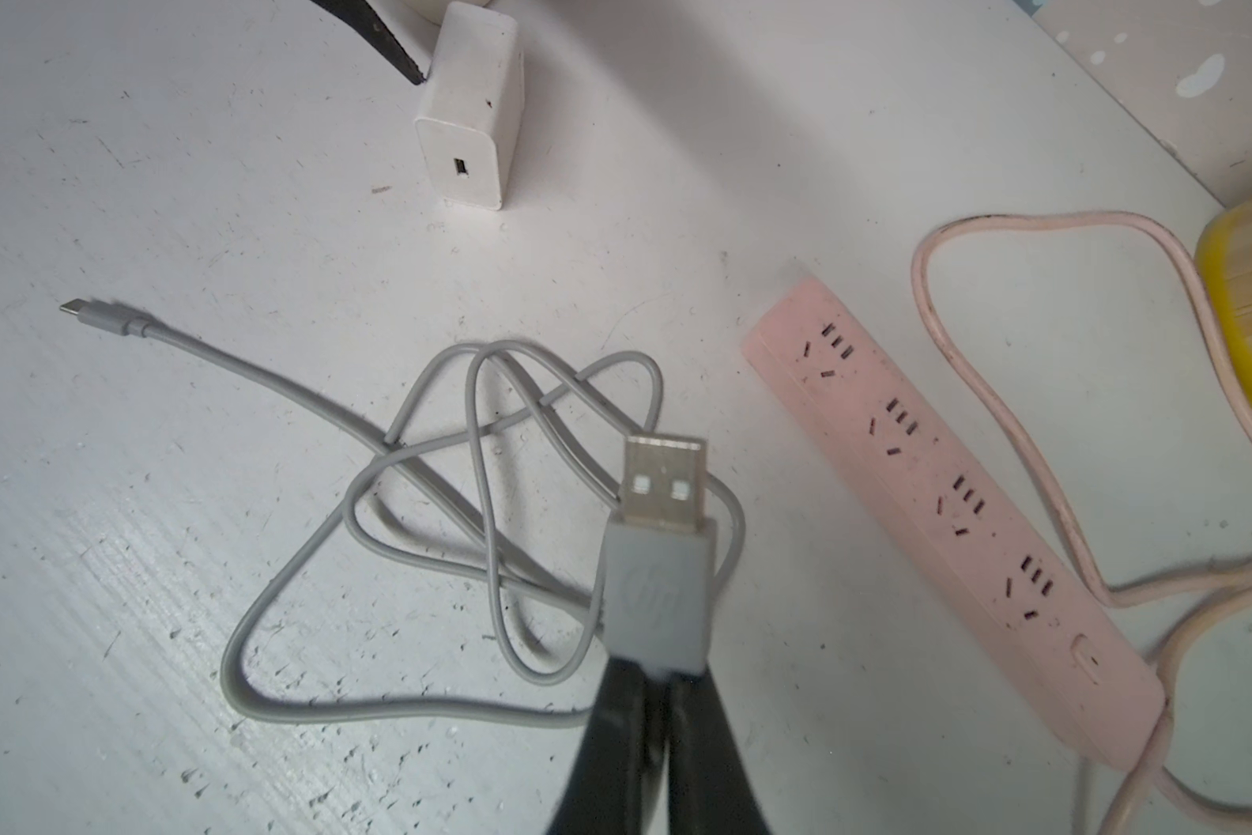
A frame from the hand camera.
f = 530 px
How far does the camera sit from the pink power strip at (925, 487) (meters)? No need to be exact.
Approximately 0.23 meters.
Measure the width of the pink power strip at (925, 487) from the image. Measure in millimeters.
Looks like 49 millimeters.
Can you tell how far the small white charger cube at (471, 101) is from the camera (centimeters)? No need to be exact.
21 centimeters.
